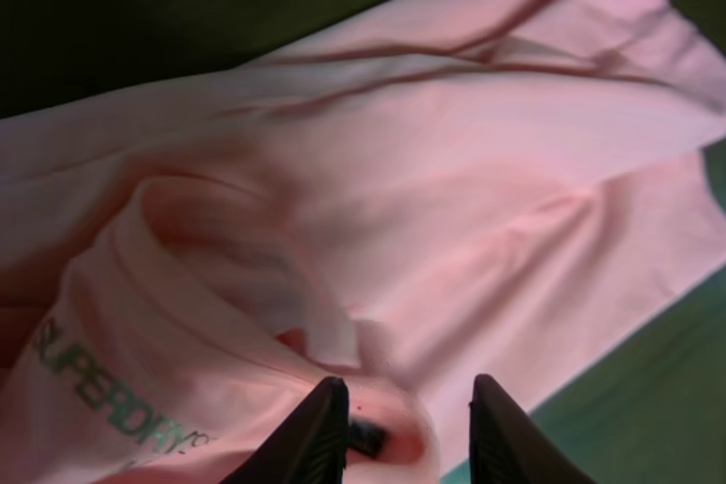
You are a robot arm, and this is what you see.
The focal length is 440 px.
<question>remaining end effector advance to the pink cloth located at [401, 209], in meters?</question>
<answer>0.085 m</answer>
